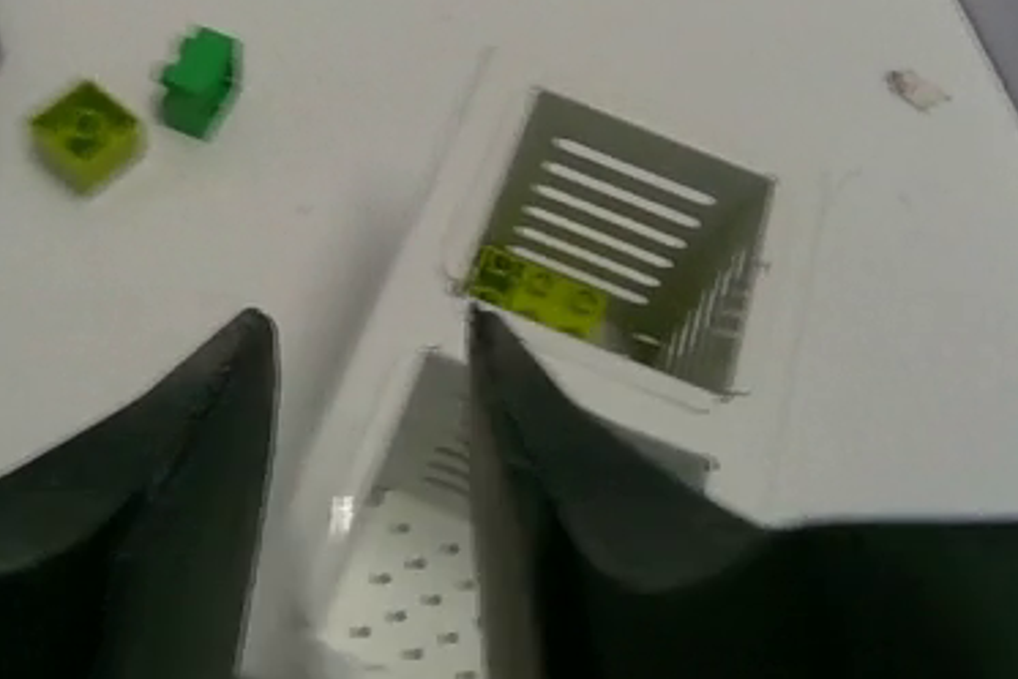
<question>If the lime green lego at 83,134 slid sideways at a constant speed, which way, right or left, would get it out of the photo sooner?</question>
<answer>left</answer>
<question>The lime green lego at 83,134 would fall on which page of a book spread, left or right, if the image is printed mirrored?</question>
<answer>right</answer>
